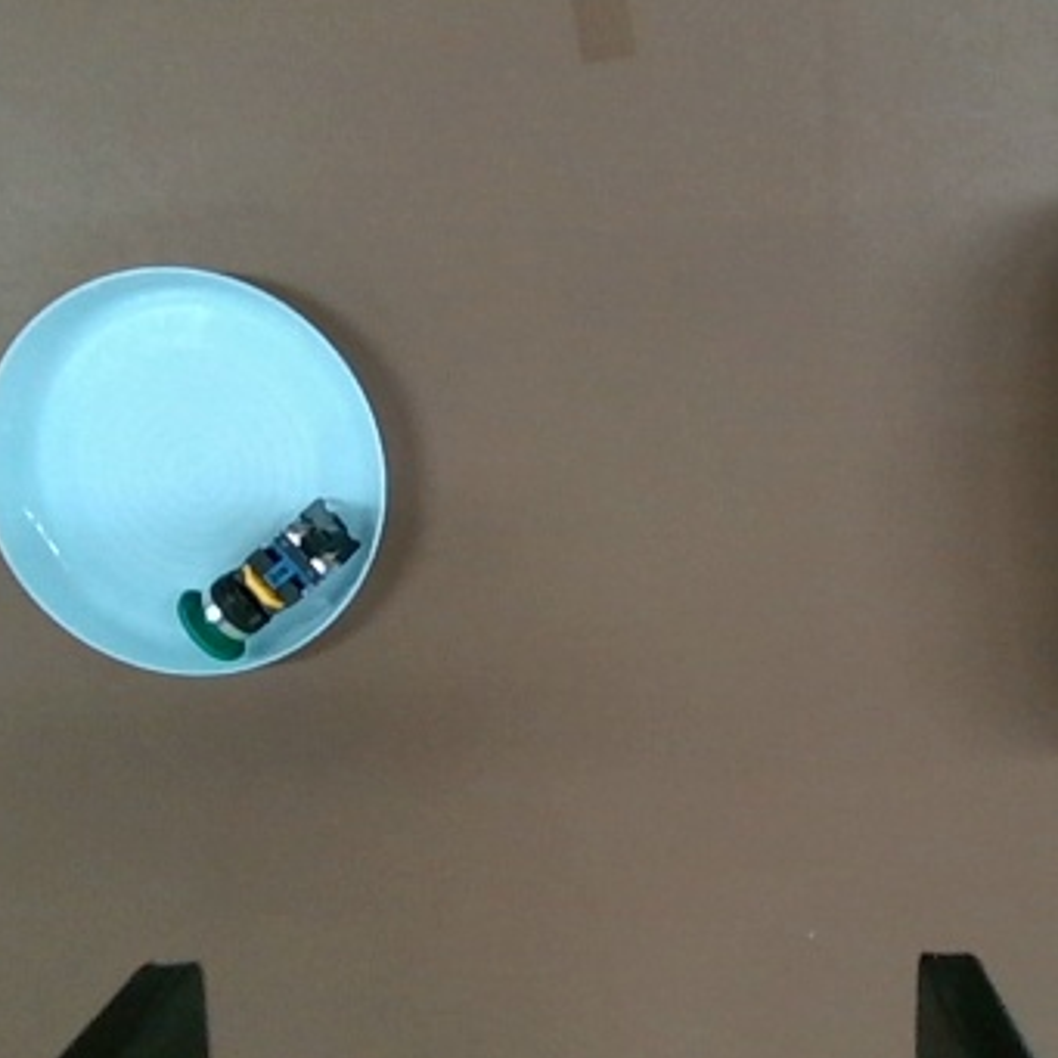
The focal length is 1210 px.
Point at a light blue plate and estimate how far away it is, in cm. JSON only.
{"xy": [172, 411], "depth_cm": 54.5}
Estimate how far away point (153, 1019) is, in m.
0.13
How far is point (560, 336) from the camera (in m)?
0.54
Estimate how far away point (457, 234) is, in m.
0.53
